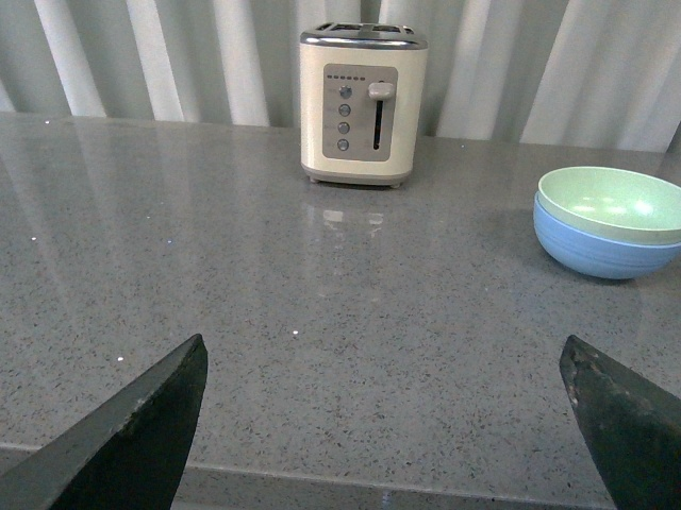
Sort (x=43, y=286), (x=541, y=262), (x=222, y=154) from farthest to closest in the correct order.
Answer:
1. (x=222, y=154)
2. (x=541, y=262)
3. (x=43, y=286)

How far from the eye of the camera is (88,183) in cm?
57.4

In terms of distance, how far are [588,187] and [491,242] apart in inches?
4.78

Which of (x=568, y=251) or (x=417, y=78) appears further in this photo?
(x=417, y=78)

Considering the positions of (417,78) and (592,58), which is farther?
(592,58)

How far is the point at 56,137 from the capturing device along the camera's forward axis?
0.75 m

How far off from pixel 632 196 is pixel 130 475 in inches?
20.40

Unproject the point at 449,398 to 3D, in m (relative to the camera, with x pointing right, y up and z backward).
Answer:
(0.072, -0.091, -0.279)

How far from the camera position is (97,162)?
2.118 feet

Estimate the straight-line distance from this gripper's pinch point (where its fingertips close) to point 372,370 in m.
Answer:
0.20

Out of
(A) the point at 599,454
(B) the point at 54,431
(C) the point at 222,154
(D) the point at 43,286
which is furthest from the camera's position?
(C) the point at 222,154

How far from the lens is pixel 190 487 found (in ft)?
0.78

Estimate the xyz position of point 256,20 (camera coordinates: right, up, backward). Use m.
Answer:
(-0.145, 0.419, -0.734)

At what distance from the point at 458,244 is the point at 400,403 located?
0.23 metres

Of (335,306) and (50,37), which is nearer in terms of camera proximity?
(335,306)

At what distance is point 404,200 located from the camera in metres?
0.56

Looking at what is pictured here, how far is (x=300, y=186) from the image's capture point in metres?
0.58

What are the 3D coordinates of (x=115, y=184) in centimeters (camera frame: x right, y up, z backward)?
(-30.6, 10.5, -57.4)

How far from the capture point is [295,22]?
0.73m

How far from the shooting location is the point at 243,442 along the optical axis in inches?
9.73

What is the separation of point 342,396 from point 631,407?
215 mm

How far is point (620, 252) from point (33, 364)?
46.4 cm

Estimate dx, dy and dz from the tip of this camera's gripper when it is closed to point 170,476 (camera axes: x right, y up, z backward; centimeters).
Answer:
(-4.2, -2.1, 1.8)

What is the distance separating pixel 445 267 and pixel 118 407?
37.4 centimetres

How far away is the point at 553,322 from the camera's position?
350mm

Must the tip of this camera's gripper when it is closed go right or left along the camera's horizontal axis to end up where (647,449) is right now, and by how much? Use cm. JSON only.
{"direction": "right", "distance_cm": 4.7}

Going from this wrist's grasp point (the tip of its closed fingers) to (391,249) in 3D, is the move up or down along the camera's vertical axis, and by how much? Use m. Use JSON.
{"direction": "up", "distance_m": 0.034}
